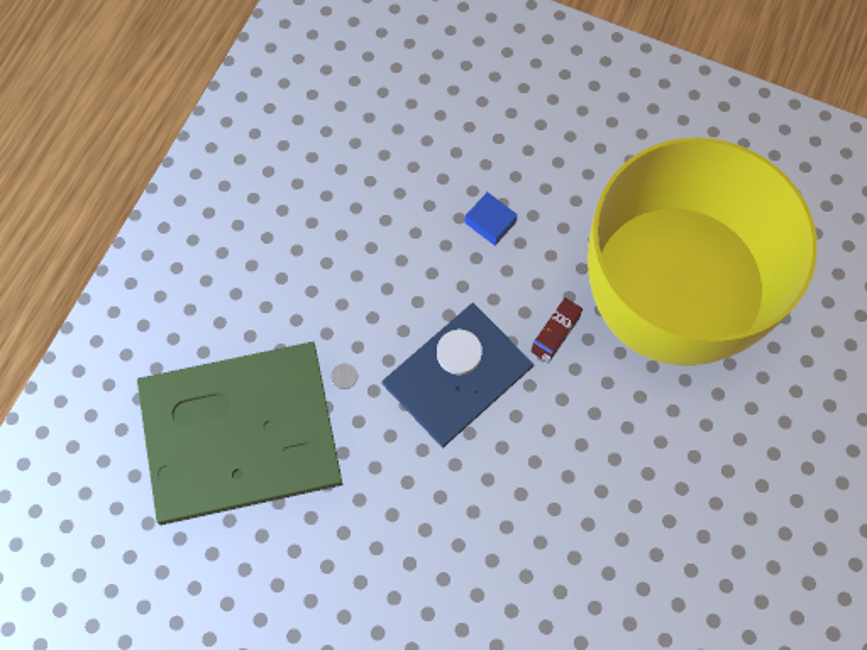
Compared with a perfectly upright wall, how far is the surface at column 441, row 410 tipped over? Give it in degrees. 90°
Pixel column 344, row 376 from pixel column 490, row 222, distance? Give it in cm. 20 centimeters
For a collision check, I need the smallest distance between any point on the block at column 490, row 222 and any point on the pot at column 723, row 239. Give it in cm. 8 centimeters
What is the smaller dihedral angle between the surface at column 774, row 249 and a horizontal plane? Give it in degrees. 80°
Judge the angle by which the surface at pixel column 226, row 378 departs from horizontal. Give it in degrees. 0°
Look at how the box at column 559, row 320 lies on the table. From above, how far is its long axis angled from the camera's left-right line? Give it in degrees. 55°
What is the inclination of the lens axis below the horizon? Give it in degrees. 70°
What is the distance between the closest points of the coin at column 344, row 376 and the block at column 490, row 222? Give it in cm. 17 centimeters
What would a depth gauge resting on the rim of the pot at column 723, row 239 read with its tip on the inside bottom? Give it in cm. 11 centimeters
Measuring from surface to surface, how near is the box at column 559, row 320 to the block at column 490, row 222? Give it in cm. 9 centimeters
